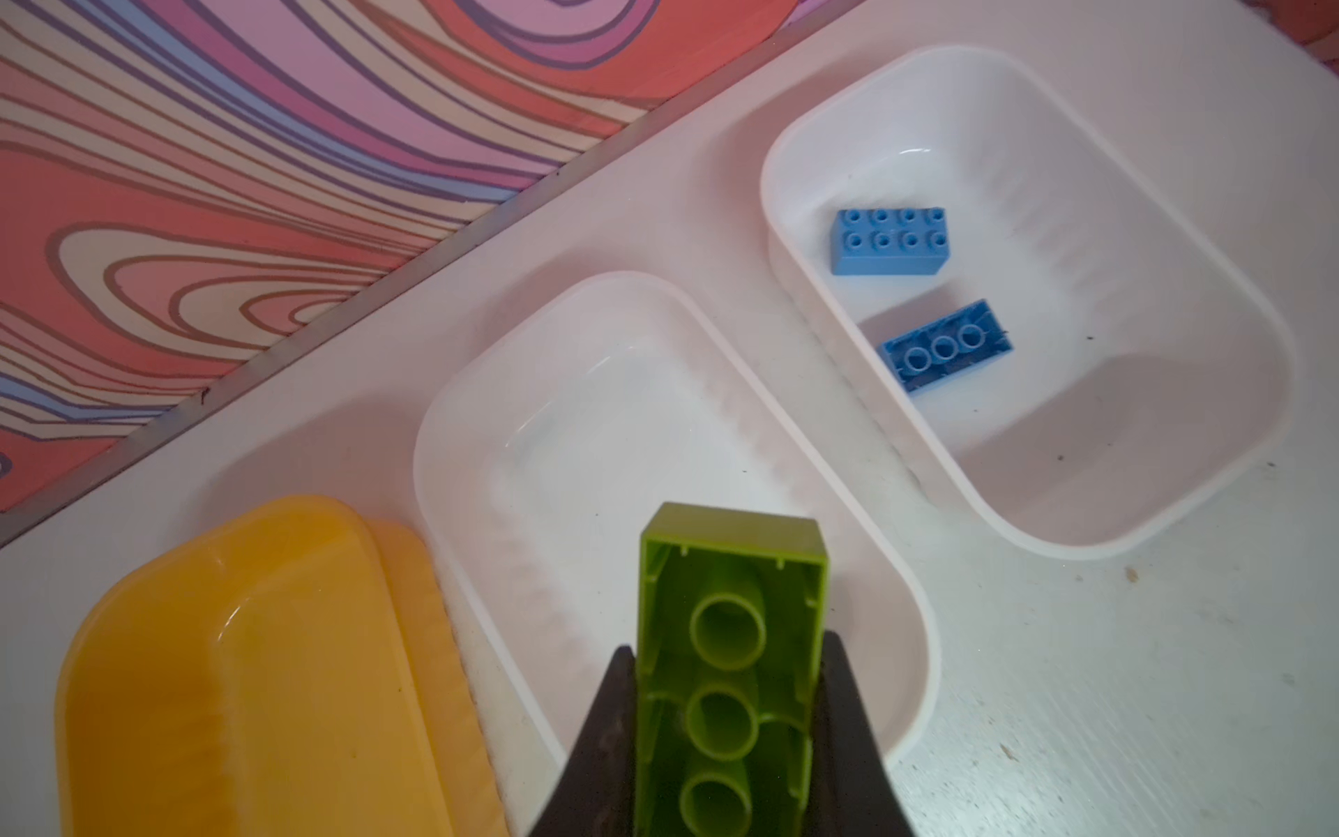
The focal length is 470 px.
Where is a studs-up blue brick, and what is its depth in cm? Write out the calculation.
Location: (886, 242)
Edges: (831, 242), (948, 241)
Size in pixels = sqrt((948 - 831)^2 + (242 - 241)^2) = 117 px
Actual size ≈ 6.9 cm
Depth = focal length * actual size / size in pixels = 470 * 6.9 / 117 = 27.7 cm
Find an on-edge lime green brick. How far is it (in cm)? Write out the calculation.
Location: (732, 597)
Edges: (637, 669), (817, 677)
Size in pixels = sqrt((817 - 637)^2 + (677 - 669)^2) = 180 px
Actual size ≈ 3.0 cm
Depth = focal length * actual size / size in pixels = 470 * 3.0 / 180 = 7.8 cm
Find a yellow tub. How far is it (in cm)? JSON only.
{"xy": [258, 667], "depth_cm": 27.7}
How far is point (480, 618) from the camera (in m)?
0.21
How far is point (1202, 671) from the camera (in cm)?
23.6
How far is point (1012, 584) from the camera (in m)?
0.25
